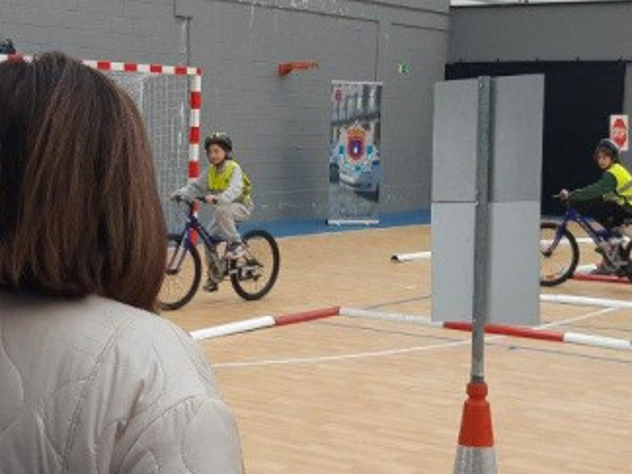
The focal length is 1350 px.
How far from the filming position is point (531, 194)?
153 inches

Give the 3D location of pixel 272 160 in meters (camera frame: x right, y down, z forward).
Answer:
(-0.62, -1.06, 18.89)

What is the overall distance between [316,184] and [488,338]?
10621mm

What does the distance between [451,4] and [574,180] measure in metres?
3.65

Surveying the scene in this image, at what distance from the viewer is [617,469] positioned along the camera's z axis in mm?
5827

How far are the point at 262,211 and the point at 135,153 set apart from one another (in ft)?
57.4

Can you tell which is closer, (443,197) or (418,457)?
(443,197)

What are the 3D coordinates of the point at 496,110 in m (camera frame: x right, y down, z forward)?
(0.51, -0.36, 3.81)

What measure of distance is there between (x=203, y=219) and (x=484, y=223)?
1343 centimetres

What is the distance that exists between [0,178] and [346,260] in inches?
527

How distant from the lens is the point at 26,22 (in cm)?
1504

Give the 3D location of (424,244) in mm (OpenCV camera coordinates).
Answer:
(1349, 100, 16846)

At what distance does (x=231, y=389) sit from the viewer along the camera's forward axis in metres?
7.42

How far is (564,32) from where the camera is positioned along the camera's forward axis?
21532 millimetres

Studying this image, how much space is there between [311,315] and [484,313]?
5654mm

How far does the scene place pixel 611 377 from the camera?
317 inches

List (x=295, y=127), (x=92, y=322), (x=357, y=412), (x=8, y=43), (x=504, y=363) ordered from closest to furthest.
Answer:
(x=92, y=322), (x=357, y=412), (x=504, y=363), (x=8, y=43), (x=295, y=127)

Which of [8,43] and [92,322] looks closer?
[92,322]

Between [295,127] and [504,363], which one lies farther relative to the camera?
[295,127]

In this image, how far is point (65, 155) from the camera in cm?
134

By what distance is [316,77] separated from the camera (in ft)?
64.3

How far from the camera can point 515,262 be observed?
12.9ft

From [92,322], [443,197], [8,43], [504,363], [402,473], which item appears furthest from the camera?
[8,43]
